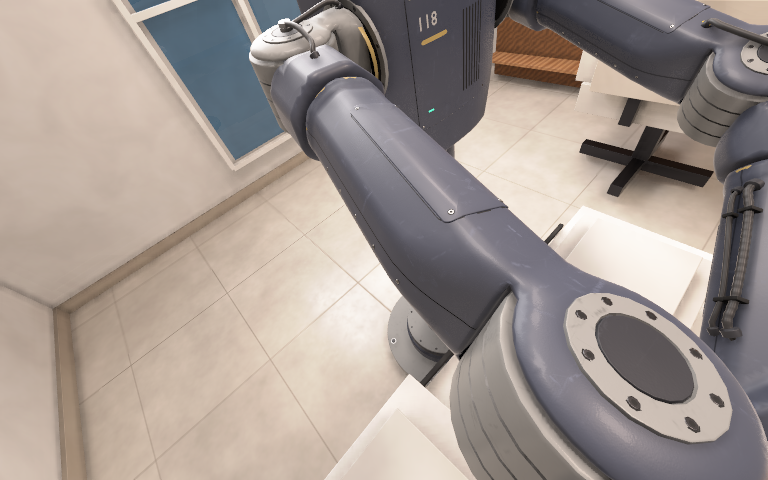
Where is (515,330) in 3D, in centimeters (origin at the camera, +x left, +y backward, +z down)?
(-5.6, -12.8, 3.8)

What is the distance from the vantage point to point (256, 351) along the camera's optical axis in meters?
1.590

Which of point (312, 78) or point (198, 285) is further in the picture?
point (198, 285)

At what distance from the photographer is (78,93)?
5.324 ft

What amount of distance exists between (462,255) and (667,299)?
1.647ft

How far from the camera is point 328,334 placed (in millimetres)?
1570

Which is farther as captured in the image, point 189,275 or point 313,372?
point 189,275

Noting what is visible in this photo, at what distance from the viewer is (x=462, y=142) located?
2425mm

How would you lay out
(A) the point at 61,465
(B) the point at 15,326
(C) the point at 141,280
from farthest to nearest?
1. (C) the point at 141,280
2. (B) the point at 15,326
3. (A) the point at 61,465

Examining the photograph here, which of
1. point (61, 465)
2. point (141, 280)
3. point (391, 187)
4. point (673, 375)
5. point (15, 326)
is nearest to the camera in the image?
point (673, 375)

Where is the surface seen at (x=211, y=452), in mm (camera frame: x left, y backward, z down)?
(750, -1318, 924)

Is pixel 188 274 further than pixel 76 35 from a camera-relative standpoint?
Yes

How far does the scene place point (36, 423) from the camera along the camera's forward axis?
1365mm

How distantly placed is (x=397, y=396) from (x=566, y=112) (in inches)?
107.15

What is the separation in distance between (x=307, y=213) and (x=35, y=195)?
4.879 ft

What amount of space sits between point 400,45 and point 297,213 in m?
1.956

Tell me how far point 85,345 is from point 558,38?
399.8 cm

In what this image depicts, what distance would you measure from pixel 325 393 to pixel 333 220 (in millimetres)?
1128

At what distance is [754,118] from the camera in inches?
12.07

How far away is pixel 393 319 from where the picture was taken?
4.924ft

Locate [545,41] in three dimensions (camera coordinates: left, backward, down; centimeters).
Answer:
(-134.9, -253.0, -165.8)

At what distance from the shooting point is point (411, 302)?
0.205 meters

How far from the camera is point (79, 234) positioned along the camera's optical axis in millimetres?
1903
